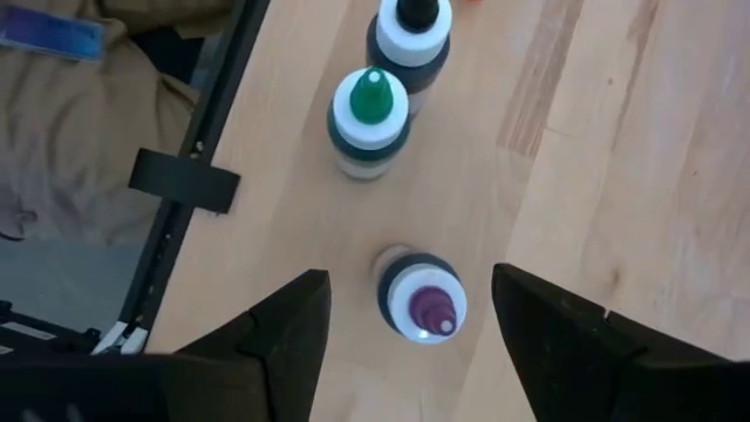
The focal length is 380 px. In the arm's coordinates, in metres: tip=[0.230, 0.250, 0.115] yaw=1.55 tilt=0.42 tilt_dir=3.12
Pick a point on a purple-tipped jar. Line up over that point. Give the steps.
Purple-tipped jar: pixel (423, 298)
Going straight down, the gripper lands at: (407, 270)
Offset right in the image ≈ 0.005 m
Offset up in the image ≈ -0.008 m
Image right, in the arm's axes = (cos(yaw), sin(yaw)) = (cos(1.55), sin(1.55)) = (0.021, 1.000)
Image up, in the arm's axes = (-sin(yaw), cos(yaw)) = (-1.000, 0.021)
Move = offset right · image right + offset up · image up = 0.005 · (0.021, 1.000) + (-0.008) · (-1.000, 0.021) = (0.008, 0.005) m
New position = tip + move = (0.230, 0.250) + (0.008, 0.005) = (0.238, 0.255) m
Length of the move = √(0.008² + 0.005²) = 0.009 m
Lined up already (within 0.02 m)? 0.009 < 0.02, so yes
